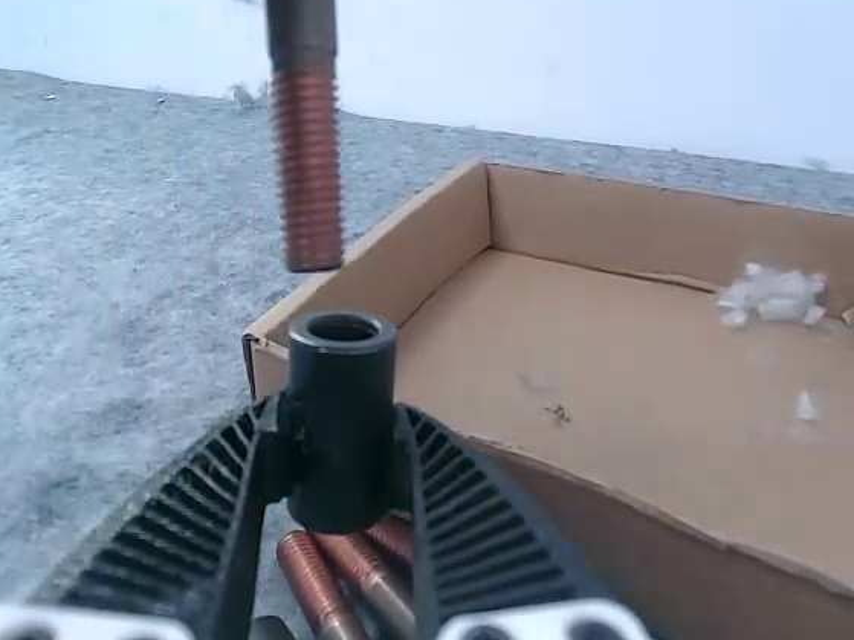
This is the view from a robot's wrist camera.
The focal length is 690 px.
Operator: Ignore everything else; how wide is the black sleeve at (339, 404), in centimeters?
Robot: 1.9 cm
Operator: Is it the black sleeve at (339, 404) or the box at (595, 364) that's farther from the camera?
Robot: the box
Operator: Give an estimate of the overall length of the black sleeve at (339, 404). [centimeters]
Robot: 3.8 cm
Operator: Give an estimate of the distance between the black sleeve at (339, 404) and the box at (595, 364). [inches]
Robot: 5.5 in
